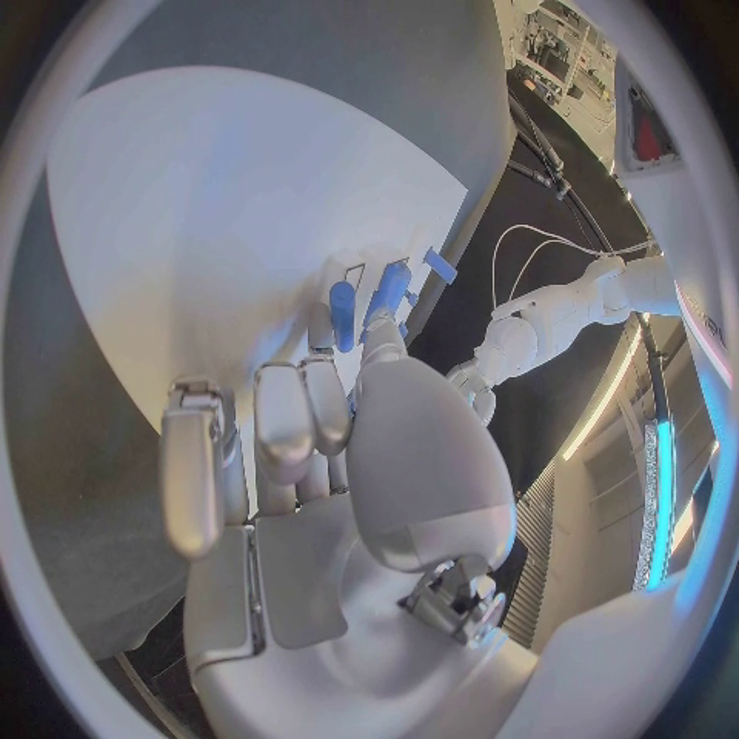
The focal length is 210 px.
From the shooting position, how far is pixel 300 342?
0.447ft

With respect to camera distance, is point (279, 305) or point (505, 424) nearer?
point (279, 305)

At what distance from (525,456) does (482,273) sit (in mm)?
826

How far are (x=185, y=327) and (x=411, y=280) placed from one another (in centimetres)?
24.8

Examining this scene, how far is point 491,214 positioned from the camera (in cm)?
51.5

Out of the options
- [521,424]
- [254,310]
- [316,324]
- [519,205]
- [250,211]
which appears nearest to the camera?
[250,211]

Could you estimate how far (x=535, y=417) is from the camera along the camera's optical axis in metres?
0.78

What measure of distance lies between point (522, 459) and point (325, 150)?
128.0 cm

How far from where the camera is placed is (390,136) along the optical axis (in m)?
0.09

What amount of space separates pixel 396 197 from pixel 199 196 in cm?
12.3

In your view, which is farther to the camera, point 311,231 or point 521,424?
point 521,424

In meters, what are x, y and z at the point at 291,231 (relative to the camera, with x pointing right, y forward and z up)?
(-0.031, 0.080, 0.048)

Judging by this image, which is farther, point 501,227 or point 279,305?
point 501,227

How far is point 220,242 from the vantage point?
0.188 ft

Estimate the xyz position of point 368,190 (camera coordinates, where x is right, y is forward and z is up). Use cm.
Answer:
(0.4, 10.2, 8.1)

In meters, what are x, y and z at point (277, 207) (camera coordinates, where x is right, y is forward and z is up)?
(-0.033, 0.068, 0.051)

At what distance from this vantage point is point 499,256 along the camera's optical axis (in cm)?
55.5

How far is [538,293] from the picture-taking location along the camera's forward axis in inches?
11.94

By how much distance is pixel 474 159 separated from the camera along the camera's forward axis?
201 mm

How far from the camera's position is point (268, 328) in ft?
0.34

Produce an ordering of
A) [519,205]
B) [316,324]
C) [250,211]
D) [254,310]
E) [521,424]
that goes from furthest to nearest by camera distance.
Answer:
[521,424] > [519,205] > [316,324] > [254,310] > [250,211]

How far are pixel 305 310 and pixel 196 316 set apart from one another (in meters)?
0.07

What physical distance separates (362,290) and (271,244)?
72 mm
